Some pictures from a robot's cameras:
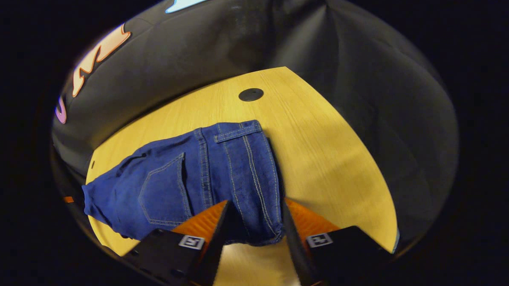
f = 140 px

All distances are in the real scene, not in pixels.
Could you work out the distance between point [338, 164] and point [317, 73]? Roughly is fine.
35 centimetres

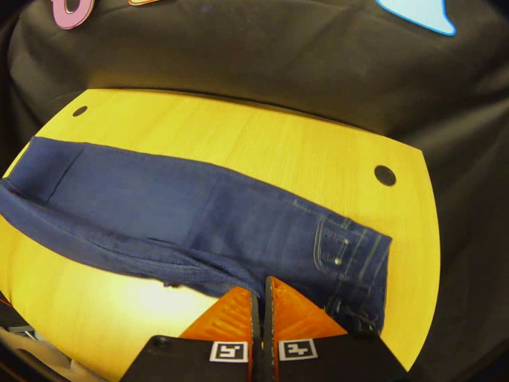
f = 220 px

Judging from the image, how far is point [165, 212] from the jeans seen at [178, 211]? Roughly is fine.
2 centimetres

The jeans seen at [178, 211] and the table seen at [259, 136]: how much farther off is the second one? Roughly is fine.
12 centimetres

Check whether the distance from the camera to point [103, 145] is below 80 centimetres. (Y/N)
Y

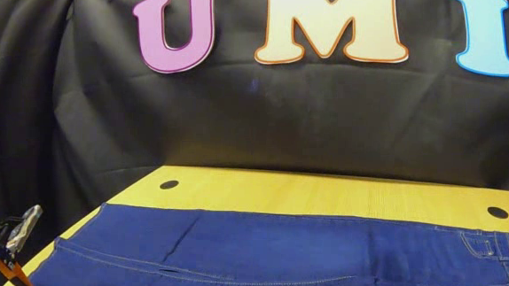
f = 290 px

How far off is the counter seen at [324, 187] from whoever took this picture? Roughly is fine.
67 centimetres

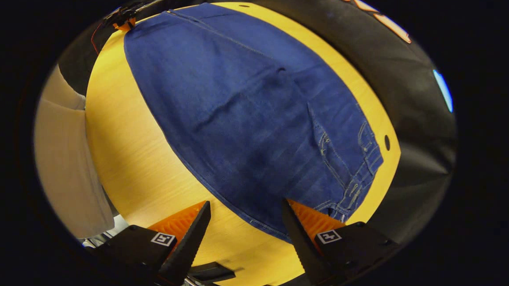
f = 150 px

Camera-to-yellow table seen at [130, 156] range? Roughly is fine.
13 centimetres

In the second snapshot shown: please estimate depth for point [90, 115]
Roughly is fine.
45 centimetres

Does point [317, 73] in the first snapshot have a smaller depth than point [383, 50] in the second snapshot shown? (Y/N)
N

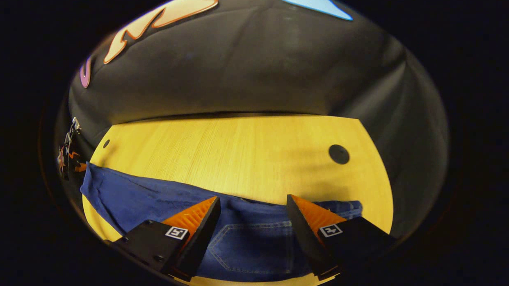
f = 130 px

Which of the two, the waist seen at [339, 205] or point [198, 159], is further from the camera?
point [198, 159]

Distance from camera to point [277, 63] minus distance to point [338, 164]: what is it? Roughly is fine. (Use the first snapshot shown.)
17 centimetres

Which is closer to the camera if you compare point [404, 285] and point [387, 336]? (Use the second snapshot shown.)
point [387, 336]

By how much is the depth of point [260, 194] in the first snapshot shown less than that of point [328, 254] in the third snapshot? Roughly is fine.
25 centimetres

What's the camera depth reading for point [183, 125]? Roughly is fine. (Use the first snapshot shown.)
26 centimetres

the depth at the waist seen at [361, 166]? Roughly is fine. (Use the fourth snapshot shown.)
22 centimetres

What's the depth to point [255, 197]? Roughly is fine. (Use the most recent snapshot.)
19 centimetres

